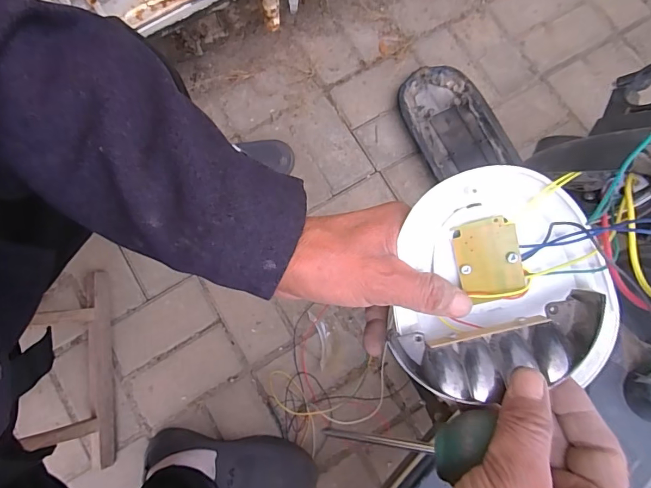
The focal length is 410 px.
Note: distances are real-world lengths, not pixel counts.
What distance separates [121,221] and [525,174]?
0.757 feet

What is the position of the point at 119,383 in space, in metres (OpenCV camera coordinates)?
(-0.373, 0.252, 0.726)

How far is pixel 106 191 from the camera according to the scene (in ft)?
0.76

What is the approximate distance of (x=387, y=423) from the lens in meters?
0.74

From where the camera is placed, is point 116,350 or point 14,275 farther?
point 116,350

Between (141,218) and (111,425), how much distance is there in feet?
2.10

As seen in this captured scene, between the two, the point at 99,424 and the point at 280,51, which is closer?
the point at 99,424

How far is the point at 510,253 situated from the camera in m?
0.25

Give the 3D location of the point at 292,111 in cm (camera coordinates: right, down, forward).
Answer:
(-7.0, -26.9, 83.1)

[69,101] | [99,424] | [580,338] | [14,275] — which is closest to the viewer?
[69,101]

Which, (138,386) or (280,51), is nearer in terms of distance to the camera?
(138,386)

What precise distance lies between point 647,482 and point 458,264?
40.0 cm

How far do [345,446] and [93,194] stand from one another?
2.142 feet

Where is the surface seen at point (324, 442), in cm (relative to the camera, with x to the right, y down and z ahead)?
(-0.4, 34.5, 73.1)

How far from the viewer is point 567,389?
0.23 m

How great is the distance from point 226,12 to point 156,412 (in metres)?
0.81

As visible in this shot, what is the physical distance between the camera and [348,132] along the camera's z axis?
0.83 metres

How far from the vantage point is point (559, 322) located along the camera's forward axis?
24.6cm

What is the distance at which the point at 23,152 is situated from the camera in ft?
0.72

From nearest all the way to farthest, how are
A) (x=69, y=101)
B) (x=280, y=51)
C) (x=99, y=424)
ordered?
(x=69, y=101), (x=99, y=424), (x=280, y=51)

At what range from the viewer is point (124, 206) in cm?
22.9

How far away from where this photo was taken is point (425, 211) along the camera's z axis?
242mm

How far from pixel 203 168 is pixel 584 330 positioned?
228 mm
